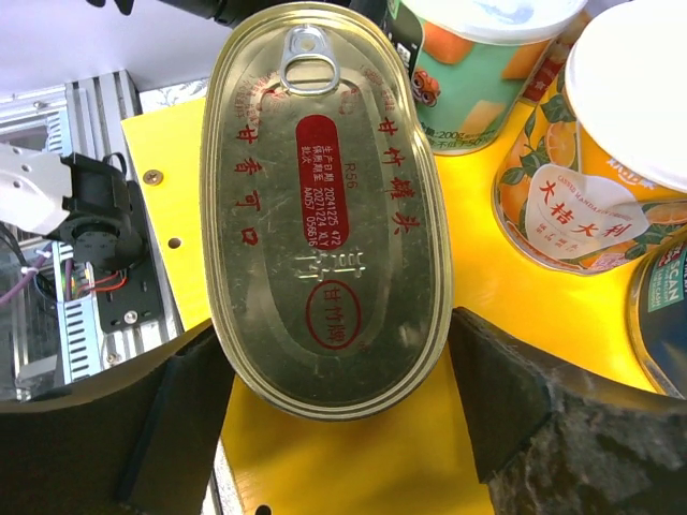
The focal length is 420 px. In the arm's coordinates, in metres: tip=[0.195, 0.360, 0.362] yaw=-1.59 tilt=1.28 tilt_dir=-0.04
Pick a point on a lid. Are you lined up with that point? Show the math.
Lid: at (325, 233)
Where the gripper would land if it went straight down: (345, 314)
Gap right in the picture ≈ -0.007 m
Gap up in the picture ≈ 0.014 m
Picture right, in the arm's axes = (cos(yaw), sin(yaw)) = (cos(-1.59), sin(-1.59)) = (-0.019, -1.000)
Picture up, in the arm's axes = (-sin(yaw), cos(yaw)) = (1.000, -0.019)
Move = gap right * picture right + gap up * picture up = -0.007 * (-0.019, -1.000) + 0.014 * (1.000, -0.019) = (0.014, 0.007) m
New position = tip + move = (0.195, 0.360) + (0.014, 0.007) = (0.209, 0.367) m
Distance to move = sqrt(0.014^2 + 0.007^2) = 0.016 m
Lined up (within 0.02 m)? 0.016 < 0.02, so yes
